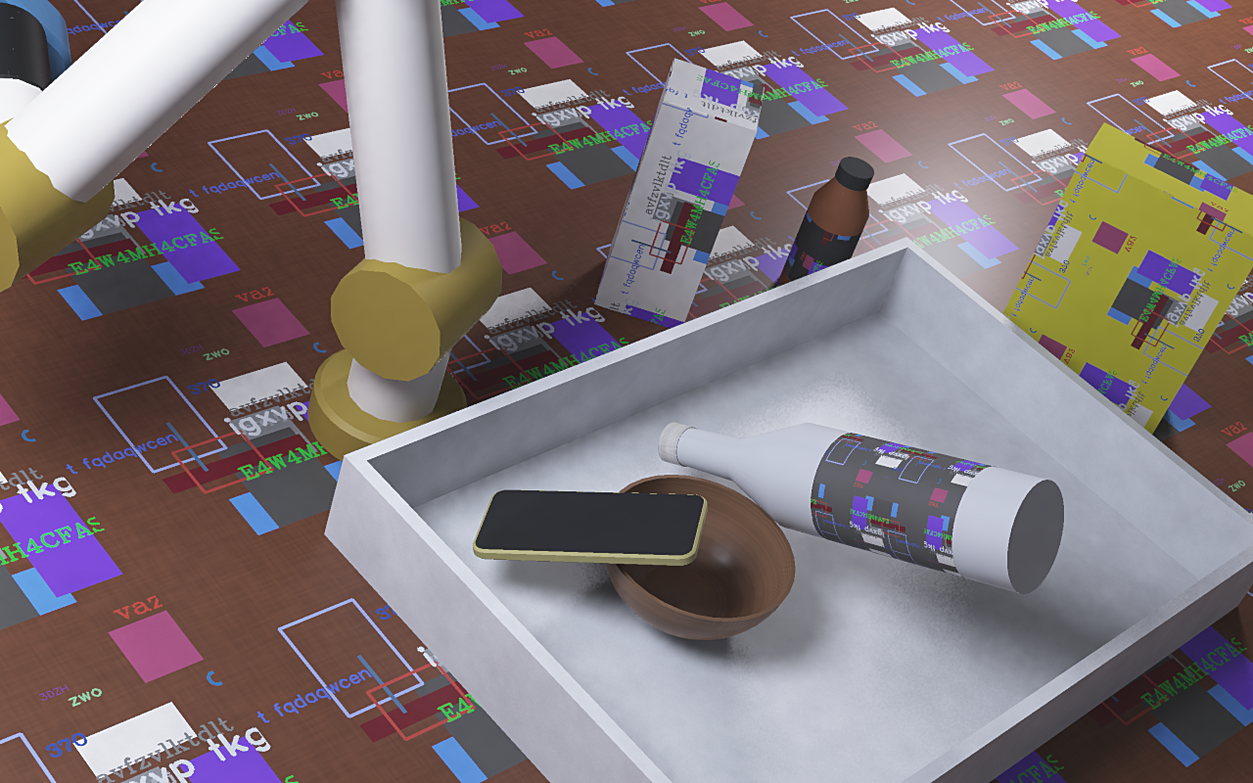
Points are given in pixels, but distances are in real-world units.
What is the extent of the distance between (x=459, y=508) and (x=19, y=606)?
0.312 meters

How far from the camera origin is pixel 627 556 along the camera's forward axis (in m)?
1.289

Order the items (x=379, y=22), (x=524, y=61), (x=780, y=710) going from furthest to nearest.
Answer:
(x=524, y=61) > (x=780, y=710) > (x=379, y=22)

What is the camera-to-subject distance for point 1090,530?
5.138 ft

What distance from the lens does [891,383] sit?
1.641 m

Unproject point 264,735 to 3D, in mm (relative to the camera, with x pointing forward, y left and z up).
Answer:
(1201, 220, -210)

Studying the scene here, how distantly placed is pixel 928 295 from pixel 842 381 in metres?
0.115

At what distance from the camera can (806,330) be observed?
1.636m

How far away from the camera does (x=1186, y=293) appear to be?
5.280 ft

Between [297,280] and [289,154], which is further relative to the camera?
[289,154]

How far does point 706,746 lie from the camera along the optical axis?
1.287 meters

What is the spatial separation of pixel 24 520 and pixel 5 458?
0.189 feet

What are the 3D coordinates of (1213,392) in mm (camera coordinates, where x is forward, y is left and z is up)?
(1768, -526, -1)

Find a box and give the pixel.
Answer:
[679,194]

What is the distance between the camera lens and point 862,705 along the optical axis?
135.4cm

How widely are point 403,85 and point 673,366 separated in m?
0.367

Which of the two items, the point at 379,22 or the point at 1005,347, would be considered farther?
the point at 1005,347

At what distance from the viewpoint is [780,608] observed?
1.403 metres
